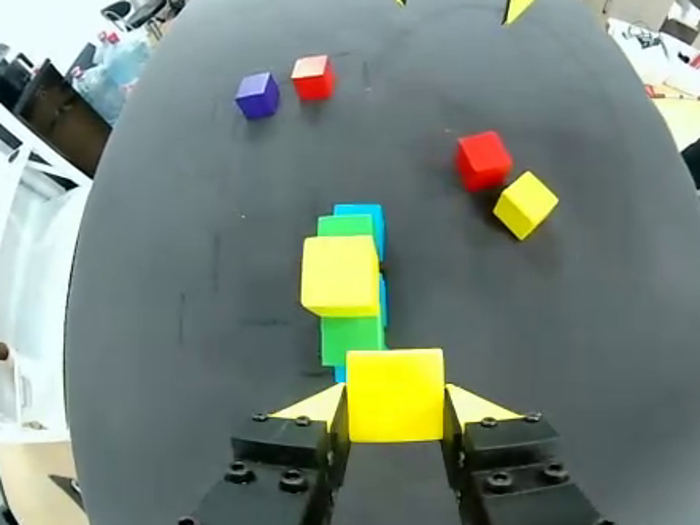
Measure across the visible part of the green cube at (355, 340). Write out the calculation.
Actual size: about 3.1 cm
Opposite edges: (321, 342), (382, 340)
Apparent size = sqrt((382 - 321)^2 + (342 - 340)^2) = 61 px
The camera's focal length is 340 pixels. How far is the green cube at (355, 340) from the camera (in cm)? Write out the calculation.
Depth = focal length * actual size / apparent size = 340 * 3.1 / 61 = 17.3 cm
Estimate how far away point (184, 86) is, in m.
0.310
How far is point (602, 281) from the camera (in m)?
0.223
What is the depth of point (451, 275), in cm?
23.0
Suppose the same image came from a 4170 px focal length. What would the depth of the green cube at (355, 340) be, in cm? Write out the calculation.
Depth = focal length * actual size / apparent size = 4170 * 3.1 / 61 = 211.9 cm
